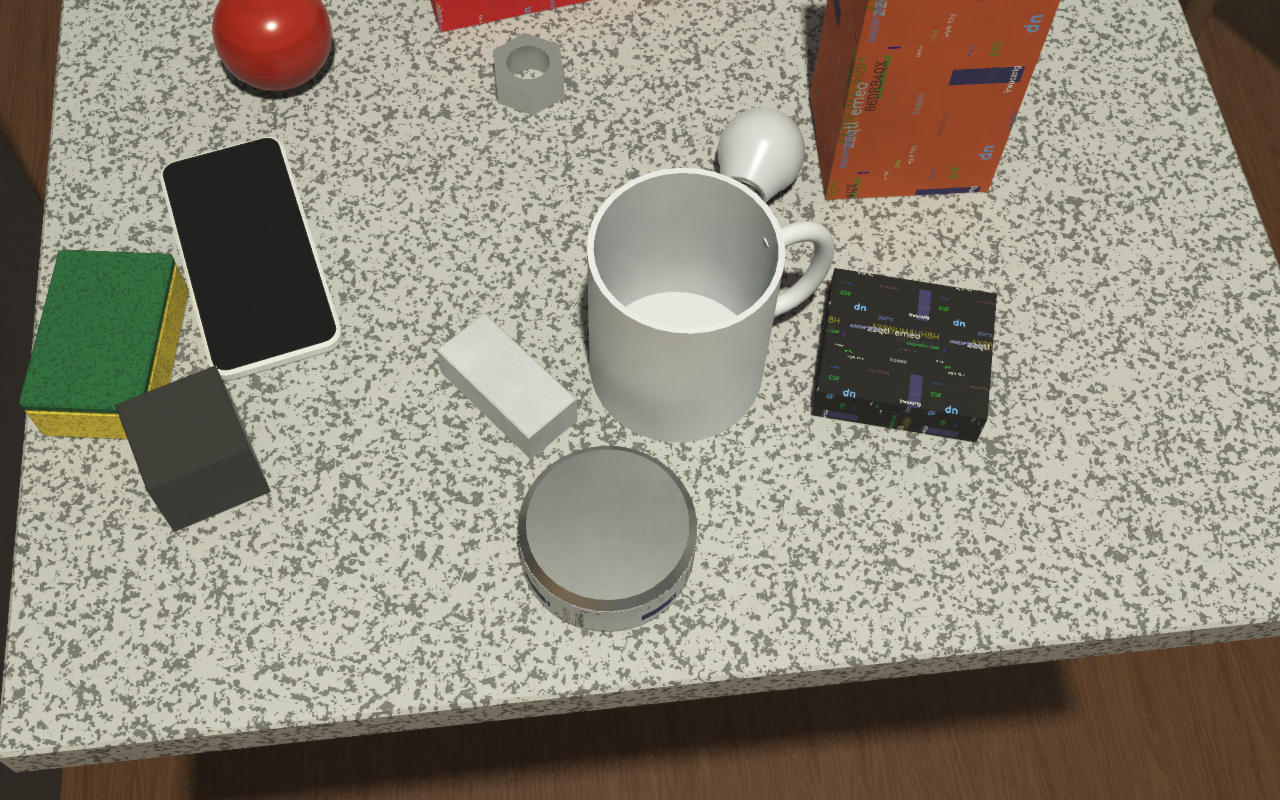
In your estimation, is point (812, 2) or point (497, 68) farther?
point (812, 2)

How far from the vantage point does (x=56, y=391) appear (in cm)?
72.7

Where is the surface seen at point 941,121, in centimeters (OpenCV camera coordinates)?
(15.8, -14.6, 77.6)

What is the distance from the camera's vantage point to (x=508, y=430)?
749mm

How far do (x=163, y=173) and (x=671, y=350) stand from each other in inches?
12.99

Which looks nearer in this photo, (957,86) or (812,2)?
(957,86)

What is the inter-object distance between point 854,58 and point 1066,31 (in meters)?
0.229

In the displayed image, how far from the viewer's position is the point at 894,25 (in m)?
0.709

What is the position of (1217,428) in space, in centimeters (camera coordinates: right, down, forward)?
(29.9, 1.5, 76.9)

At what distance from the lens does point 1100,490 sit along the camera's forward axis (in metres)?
0.751

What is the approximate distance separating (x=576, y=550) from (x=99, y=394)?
0.814 ft

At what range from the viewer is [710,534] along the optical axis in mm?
736

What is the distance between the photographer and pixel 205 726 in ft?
2.250

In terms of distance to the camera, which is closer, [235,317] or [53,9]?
[235,317]

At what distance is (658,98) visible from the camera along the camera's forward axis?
86.4 centimetres

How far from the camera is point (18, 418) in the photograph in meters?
1.507

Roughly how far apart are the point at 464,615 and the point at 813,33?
16.26 inches
